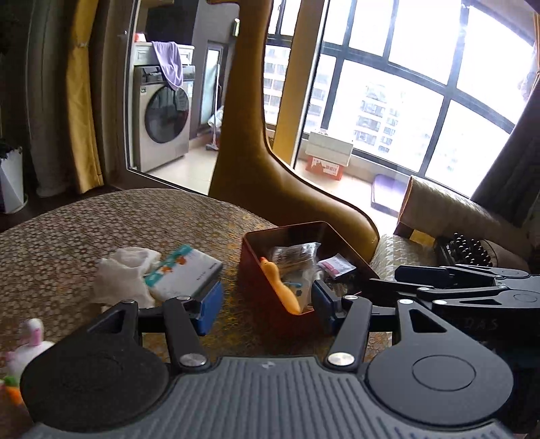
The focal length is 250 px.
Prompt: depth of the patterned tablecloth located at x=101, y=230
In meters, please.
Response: 0.45 metres

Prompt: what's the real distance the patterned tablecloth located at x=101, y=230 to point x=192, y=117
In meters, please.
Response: 1.95 metres

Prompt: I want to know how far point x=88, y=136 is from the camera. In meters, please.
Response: 1.19 metres

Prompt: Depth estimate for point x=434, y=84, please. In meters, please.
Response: 1.69 metres

